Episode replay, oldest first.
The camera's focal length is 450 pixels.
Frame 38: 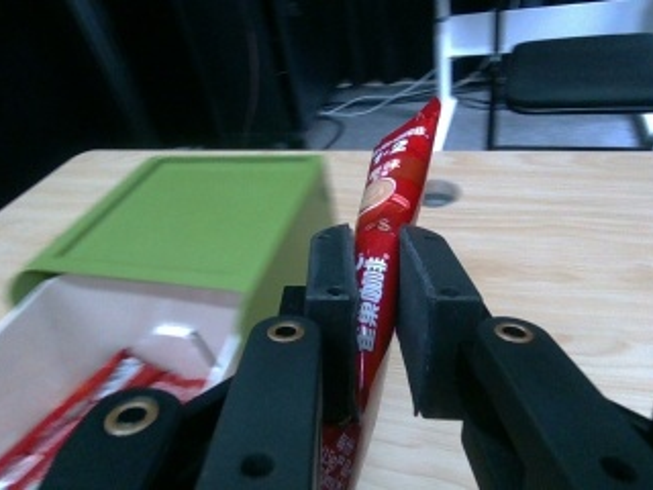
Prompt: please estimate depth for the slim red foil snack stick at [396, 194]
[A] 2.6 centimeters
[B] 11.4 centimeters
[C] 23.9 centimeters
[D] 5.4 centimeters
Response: [B]

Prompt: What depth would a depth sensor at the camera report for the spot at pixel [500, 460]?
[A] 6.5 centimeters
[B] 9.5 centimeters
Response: [A]

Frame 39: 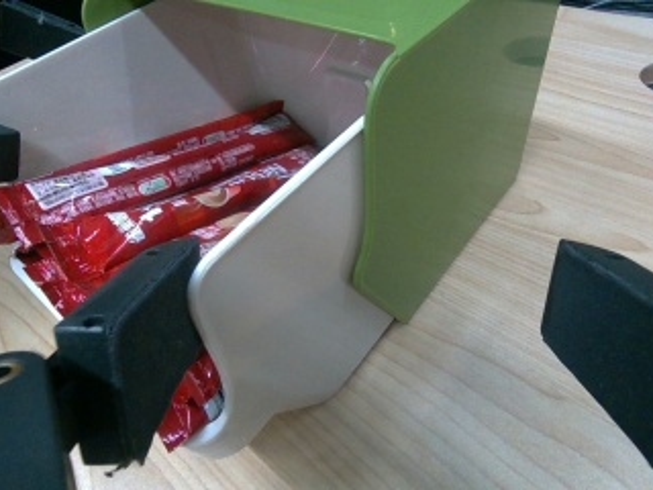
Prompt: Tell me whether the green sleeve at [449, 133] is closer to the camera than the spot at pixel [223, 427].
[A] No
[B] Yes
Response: [A]

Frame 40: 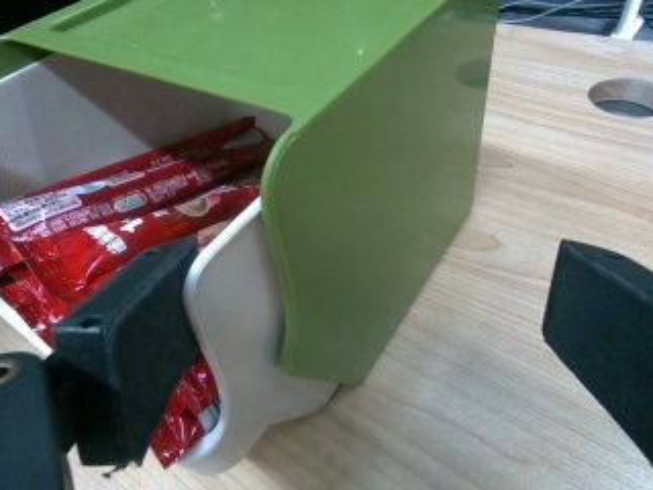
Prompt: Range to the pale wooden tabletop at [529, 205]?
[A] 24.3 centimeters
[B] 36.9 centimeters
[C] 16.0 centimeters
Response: [A]

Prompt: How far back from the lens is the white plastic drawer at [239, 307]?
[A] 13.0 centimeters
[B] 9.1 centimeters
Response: [B]

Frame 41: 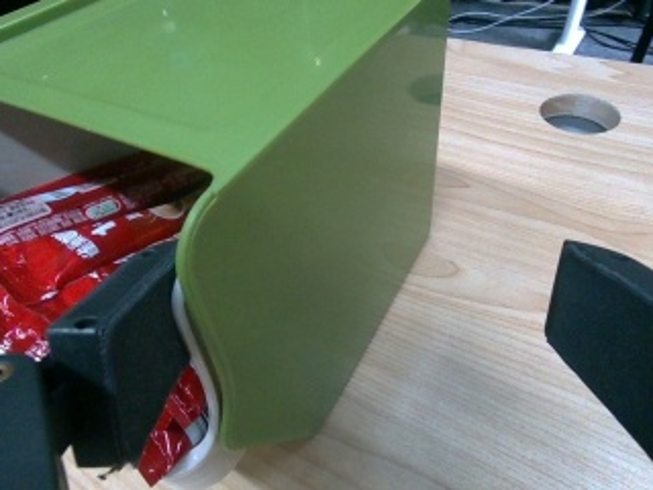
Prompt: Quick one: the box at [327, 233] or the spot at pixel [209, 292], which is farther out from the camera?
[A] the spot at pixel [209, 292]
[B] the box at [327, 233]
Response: [B]

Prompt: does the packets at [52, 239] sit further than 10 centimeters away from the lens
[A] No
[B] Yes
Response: [B]

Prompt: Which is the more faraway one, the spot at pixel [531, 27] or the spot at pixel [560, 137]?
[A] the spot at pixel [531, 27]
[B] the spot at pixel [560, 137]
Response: [A]

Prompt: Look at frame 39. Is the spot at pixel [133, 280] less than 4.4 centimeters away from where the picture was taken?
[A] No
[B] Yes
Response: [A]

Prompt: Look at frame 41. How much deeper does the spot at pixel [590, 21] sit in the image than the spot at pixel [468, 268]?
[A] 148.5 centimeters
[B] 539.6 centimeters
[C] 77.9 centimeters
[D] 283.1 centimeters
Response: [A]

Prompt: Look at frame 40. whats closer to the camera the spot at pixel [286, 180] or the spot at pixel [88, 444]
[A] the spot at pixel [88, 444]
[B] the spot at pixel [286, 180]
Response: [A]

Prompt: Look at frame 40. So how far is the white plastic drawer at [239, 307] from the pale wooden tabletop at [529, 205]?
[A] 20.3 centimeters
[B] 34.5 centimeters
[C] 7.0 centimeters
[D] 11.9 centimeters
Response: [A]

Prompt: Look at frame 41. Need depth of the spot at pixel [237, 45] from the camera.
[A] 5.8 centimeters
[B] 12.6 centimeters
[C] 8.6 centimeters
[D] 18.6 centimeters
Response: [B]

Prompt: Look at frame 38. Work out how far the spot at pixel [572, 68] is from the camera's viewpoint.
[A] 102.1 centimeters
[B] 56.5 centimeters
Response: [A]

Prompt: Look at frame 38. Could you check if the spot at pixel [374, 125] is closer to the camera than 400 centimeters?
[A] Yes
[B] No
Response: [A]

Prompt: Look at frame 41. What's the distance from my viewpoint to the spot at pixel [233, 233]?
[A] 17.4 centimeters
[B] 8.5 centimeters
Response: [B]

